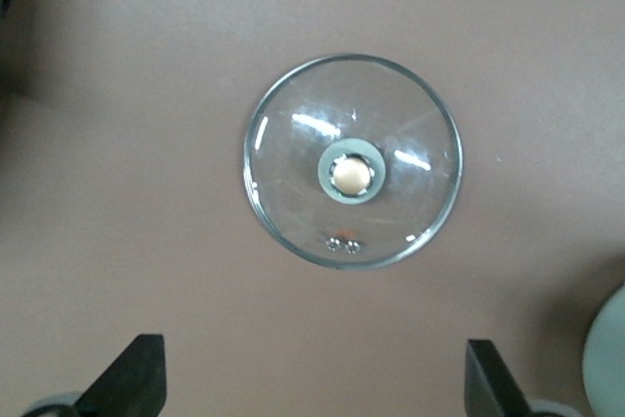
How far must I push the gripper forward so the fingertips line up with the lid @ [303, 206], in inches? 16.3
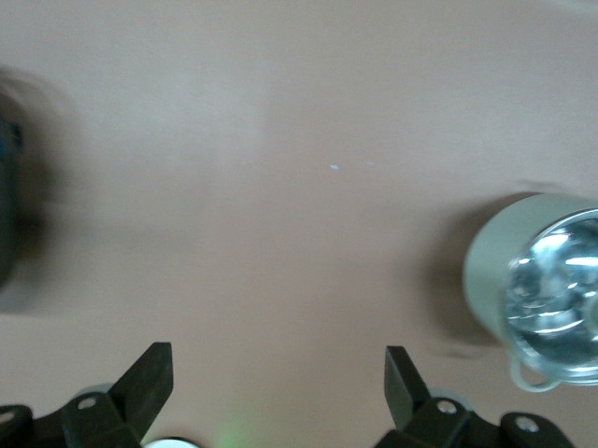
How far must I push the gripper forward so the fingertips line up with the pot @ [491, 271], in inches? 12.8
